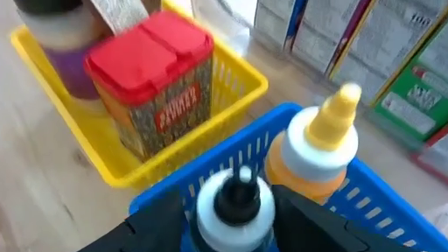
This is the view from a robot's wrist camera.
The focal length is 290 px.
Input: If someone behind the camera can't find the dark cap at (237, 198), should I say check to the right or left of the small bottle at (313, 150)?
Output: Left.
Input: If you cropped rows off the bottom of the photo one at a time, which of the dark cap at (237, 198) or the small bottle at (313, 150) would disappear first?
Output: The dark cap.
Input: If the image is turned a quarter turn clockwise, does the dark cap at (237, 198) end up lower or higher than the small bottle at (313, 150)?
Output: Higher.
